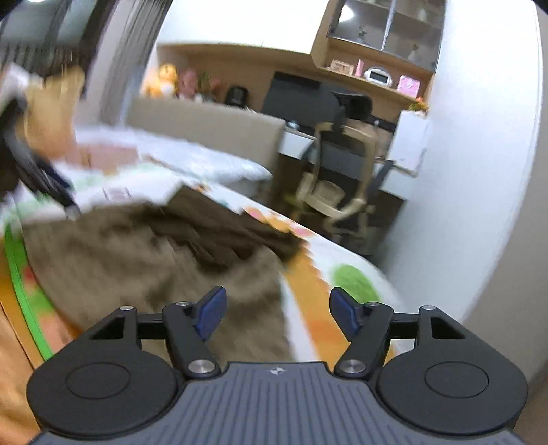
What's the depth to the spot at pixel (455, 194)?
840 mm, roughly.
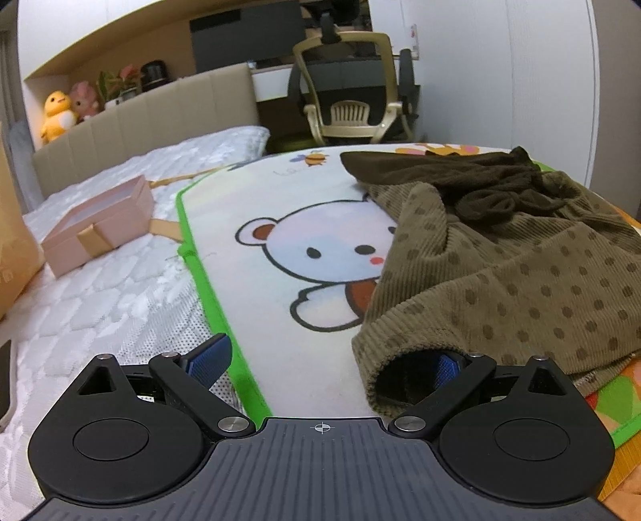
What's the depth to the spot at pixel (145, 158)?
1166 mm, roughly.
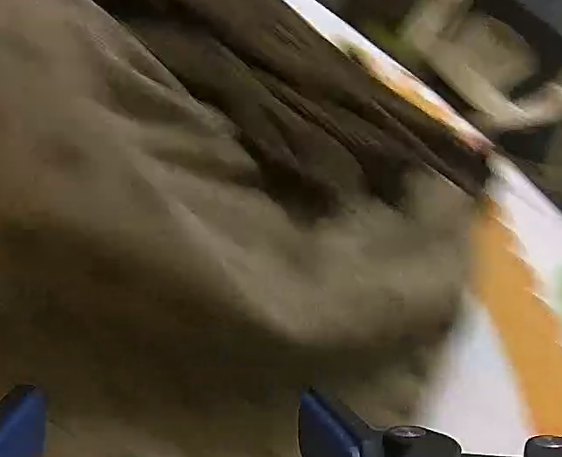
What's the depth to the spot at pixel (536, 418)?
284 mm, roughly.
